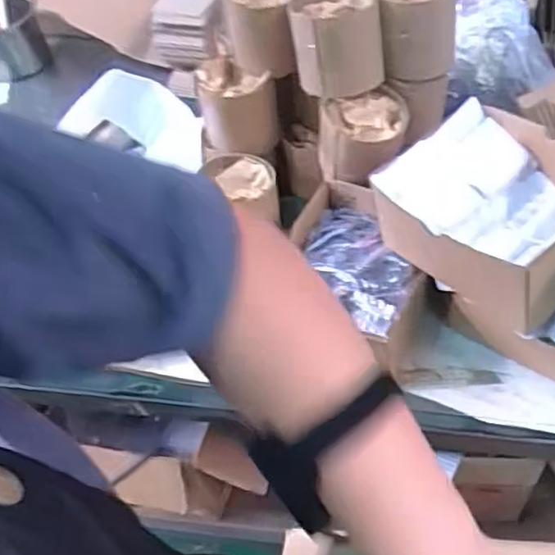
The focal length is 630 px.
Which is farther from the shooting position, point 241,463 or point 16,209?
point 241,463

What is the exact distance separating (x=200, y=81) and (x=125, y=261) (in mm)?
533

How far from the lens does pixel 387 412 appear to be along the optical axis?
29.5 centimetres

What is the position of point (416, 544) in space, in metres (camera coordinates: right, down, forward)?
(0.064, 0.123, 0.272)

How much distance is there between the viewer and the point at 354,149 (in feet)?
2.25

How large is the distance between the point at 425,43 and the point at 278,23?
159 millimetres

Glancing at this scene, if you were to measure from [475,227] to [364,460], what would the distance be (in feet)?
1.19

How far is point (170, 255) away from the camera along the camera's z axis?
28.6cm

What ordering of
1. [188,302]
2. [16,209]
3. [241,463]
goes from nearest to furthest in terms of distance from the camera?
[16,209] → [188,302] → [241,463]

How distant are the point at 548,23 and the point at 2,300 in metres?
0.88

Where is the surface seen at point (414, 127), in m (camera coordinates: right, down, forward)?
(0.154, -0.162, 0.689)

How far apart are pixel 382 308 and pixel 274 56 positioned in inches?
12.47

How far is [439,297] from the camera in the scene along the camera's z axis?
27.64 inches

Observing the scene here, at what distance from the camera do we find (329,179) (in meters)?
0.73

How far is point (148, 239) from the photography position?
280 mm

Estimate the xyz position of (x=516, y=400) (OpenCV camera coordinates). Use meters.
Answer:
(0.249, 0.128, 0.609)

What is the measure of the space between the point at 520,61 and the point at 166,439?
664mm

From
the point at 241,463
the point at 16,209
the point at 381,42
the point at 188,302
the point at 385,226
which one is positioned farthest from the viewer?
the point at 241,463

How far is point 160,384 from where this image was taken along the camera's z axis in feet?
2.21

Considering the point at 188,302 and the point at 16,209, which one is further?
the point at 188,302

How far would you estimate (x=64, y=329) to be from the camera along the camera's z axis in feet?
0.89

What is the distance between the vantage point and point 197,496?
3.123ft
